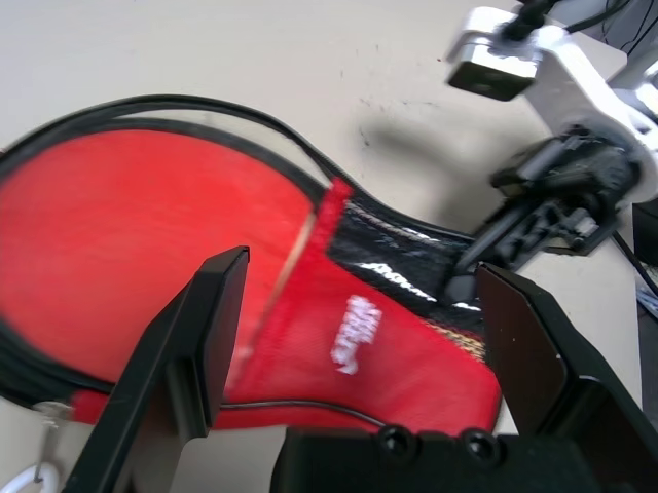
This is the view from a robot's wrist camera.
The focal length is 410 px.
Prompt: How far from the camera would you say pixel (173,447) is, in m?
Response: 0.081m

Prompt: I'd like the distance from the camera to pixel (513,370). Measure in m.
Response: 0.102m

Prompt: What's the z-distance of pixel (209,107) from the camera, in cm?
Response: 28.2cm

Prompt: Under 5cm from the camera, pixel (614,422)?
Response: no

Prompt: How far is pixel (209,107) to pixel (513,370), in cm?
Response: 25.7cm

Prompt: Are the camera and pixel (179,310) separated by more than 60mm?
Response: yes

